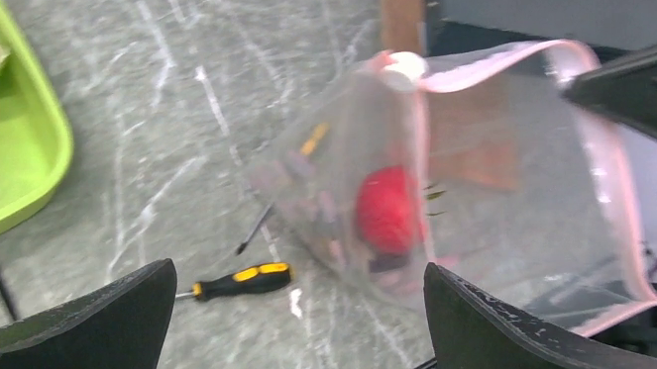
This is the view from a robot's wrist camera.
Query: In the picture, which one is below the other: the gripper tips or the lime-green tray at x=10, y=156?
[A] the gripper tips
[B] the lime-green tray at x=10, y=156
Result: A
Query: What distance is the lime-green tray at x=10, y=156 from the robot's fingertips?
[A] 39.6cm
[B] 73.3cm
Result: A
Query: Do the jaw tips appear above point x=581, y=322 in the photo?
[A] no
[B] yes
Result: B
